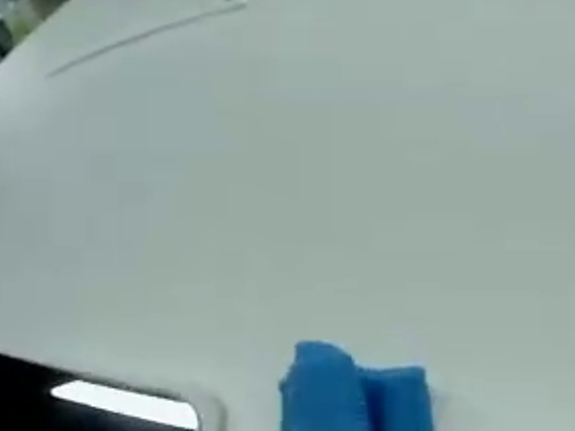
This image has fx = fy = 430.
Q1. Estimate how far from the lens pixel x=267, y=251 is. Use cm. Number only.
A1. 18.1

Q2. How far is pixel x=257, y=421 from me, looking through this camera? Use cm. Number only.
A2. 13.4

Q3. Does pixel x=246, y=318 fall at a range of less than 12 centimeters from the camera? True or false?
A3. False.

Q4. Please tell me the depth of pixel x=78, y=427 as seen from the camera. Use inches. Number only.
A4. 5.8

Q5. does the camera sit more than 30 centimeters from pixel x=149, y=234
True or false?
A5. False.

